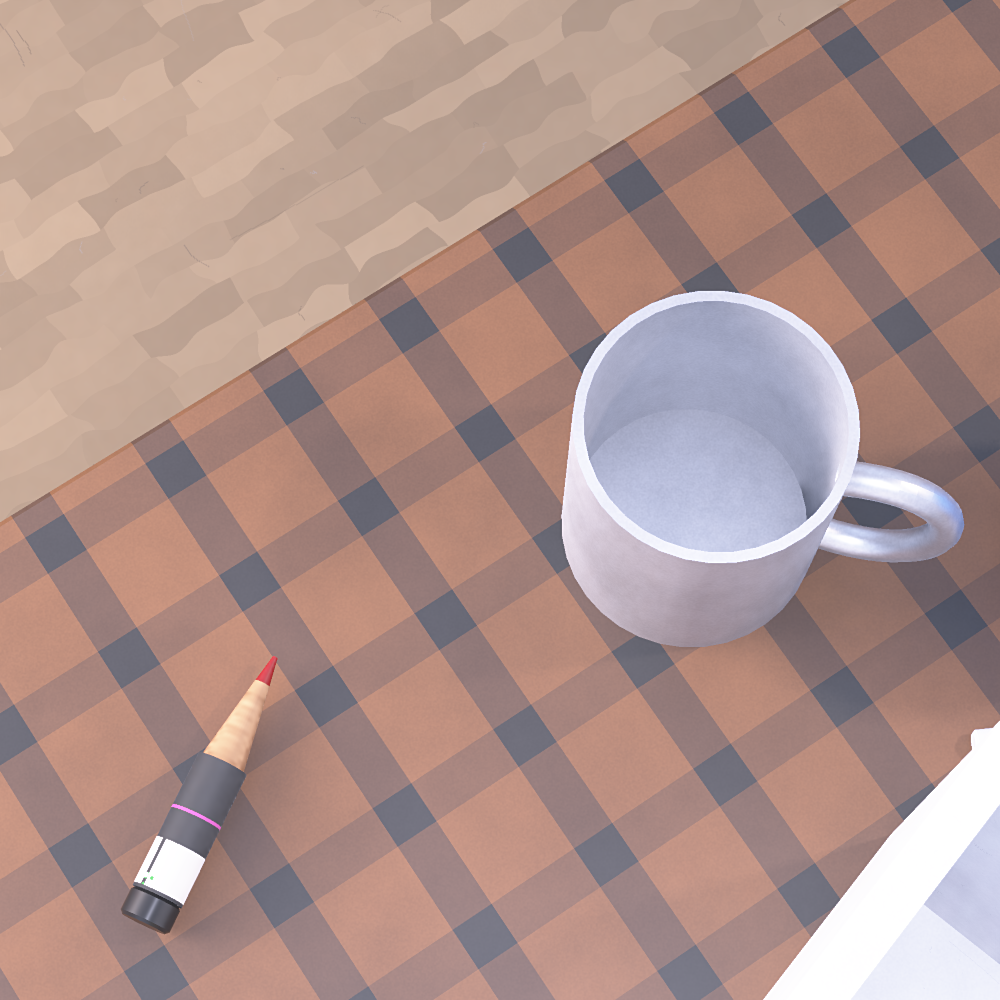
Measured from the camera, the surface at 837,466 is 69 cm away.
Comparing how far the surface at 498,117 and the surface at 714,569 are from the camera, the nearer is the surface at 714,569.
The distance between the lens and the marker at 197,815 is 72 cm.
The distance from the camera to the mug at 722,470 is 77 cm.
